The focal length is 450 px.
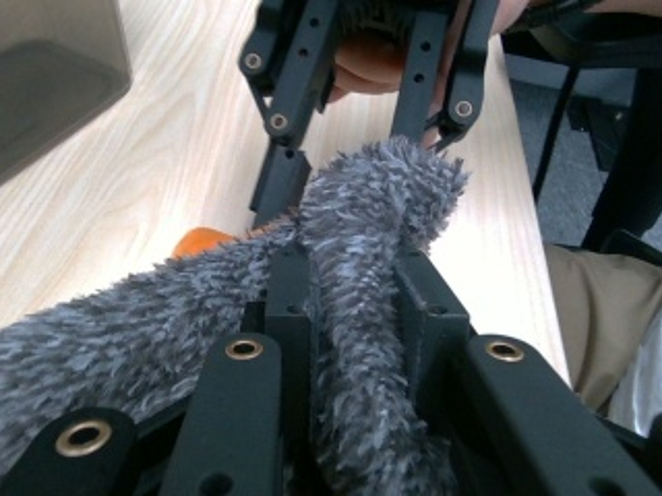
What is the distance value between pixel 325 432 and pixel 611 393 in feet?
1.08

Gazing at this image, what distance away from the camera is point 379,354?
0.08 metres

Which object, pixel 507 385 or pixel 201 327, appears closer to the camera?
pixel 507 385

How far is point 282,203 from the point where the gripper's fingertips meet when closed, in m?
0.04

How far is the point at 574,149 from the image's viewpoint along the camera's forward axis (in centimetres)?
128.2

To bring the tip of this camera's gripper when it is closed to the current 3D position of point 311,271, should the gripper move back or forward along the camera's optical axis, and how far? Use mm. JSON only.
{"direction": "back", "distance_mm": 23}

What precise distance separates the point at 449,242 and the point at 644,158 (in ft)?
0.96

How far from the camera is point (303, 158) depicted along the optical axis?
5.91 inches

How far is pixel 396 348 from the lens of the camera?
0.269 ft

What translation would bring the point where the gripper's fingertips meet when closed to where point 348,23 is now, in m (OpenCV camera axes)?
(0.003, -0.090, 0.052)

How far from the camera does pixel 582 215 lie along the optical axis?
113.9 centimetres

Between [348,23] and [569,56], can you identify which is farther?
[569,56]

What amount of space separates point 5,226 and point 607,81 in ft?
5.19

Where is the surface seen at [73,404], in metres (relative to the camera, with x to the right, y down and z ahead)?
(-0.044, 0.026, 0.073)

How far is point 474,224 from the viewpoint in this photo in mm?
270

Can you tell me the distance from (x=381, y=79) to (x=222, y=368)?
0.16 metres

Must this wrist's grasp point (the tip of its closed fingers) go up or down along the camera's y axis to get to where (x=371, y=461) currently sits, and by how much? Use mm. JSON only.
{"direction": "down", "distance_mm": 25}

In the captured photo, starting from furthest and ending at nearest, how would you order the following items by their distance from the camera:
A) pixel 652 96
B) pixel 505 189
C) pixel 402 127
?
1. pixel 652 96
2. pixel 505 189
3. pixel 402 127

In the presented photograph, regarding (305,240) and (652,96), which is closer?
(305,240)

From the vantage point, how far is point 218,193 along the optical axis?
0.27 meters

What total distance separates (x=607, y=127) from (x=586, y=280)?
119.6 centimetres

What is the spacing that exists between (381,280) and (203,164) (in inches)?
8.69

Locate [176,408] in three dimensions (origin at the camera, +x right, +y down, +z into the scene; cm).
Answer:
(-2.4, 2.5, 6.9)

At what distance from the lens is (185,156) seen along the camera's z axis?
285 mm

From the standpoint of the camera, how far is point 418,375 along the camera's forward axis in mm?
76

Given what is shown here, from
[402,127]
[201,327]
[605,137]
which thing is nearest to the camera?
[201,327]

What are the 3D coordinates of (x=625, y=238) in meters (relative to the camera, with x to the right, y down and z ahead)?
(0.308, -0.010, 0.485)
